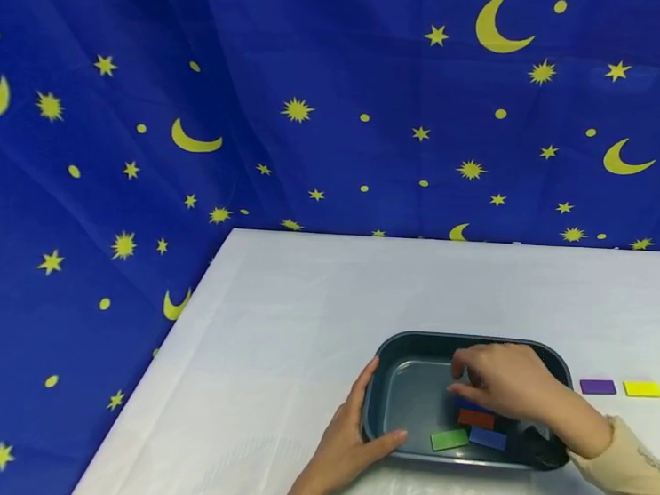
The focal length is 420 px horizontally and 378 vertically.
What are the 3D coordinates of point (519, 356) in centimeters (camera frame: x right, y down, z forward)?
(19.1, 12.5, 40.4)

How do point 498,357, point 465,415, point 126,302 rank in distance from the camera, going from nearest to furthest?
point 498,357, point 465,415, point 126,302

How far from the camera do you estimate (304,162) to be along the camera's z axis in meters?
0.654

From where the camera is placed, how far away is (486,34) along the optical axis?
0.445 meters

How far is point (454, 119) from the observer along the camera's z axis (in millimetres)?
552

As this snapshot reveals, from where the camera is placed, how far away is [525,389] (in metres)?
0.376

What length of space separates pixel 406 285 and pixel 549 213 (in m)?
0.273

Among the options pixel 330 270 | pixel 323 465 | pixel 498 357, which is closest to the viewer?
pixel 498 357

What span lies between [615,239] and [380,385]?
47.8 centimetres

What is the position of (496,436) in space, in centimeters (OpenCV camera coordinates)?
(20.1, 25.8, 49.7)

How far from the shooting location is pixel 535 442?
431 mm

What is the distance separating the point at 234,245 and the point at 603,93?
653 mm

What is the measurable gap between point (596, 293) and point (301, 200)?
512 mm

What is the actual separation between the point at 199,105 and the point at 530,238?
0.572m

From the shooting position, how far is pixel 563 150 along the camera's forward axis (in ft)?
1.767

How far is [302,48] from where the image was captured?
1.662 feet

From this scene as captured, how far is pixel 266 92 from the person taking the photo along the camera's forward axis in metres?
0.560

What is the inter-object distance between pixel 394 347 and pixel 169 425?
0.979 feet

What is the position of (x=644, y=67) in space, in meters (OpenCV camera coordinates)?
(0.366, -0.237, 0.418)

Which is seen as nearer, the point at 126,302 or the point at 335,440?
the point at 335,440

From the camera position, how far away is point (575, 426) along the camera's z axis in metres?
0.349

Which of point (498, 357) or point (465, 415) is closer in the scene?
point (498, 357)
